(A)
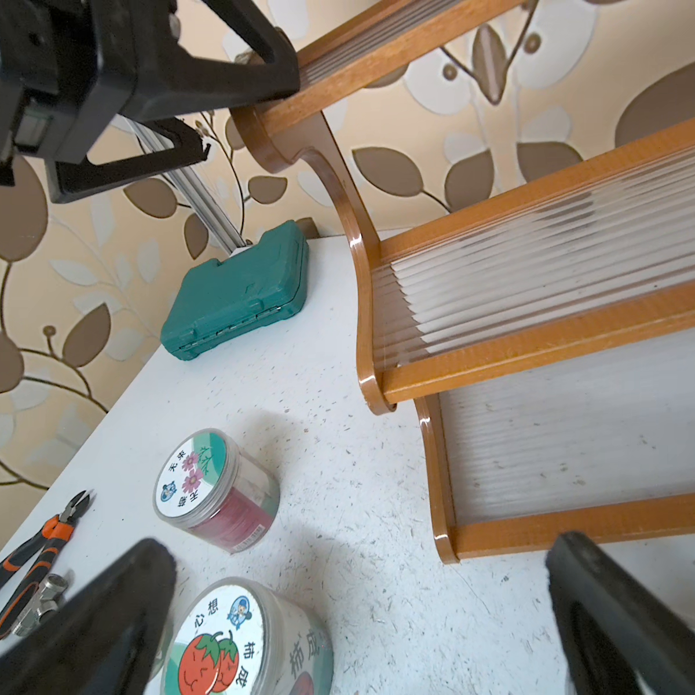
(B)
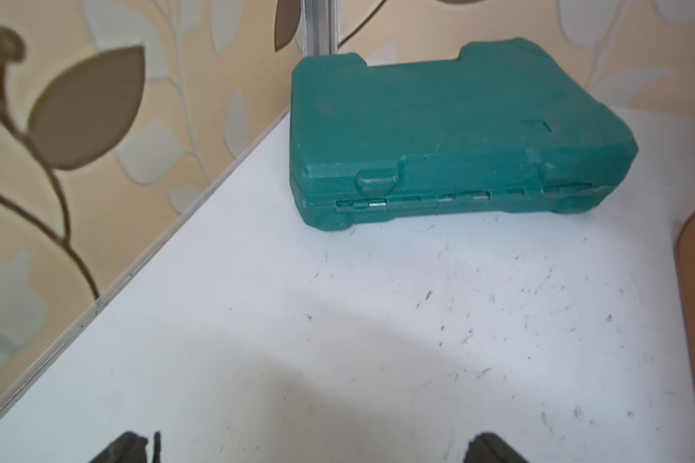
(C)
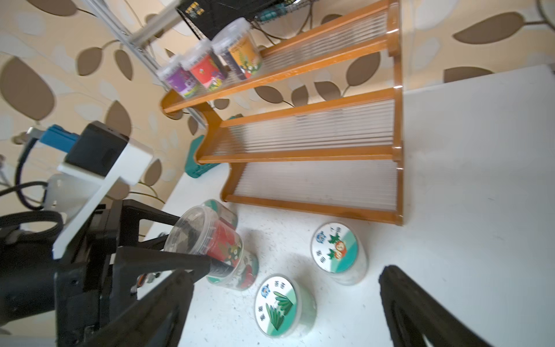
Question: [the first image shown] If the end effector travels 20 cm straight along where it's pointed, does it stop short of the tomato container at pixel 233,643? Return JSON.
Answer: {"estimate": false}

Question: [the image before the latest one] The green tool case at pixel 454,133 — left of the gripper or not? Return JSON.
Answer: {"estimate": false}

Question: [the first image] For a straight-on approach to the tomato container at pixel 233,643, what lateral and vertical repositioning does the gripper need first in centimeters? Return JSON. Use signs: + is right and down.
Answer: {"right_cm": -8, "down_cm": 18}

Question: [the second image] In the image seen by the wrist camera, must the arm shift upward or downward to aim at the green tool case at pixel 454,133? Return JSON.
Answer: {"estimate": "up"}

